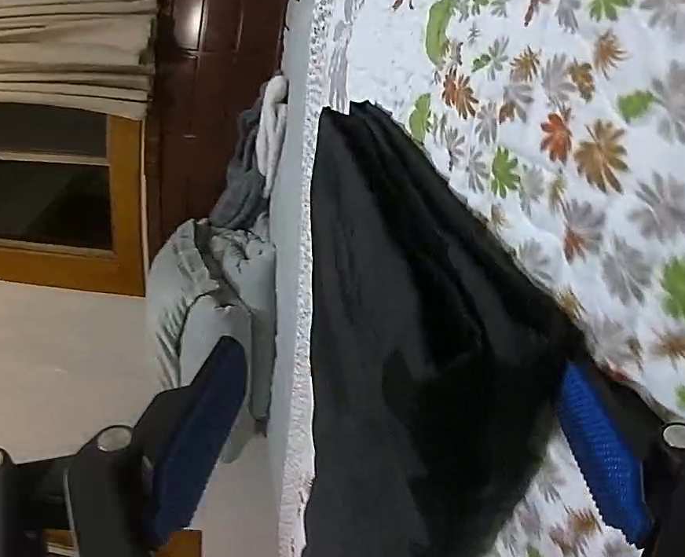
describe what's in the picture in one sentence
A gripper with blue pads is at a black garment lying on a floral bedspread, with grey clothes beside the bed and a wood-framed window under a beige curtain.

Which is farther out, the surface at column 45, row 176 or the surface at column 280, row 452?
the surface at column 45, row 176

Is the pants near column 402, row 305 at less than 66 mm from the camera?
no

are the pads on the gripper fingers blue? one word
Yes

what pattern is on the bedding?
It has scattered flowers and leaves in green, orange, brown and grey on white.

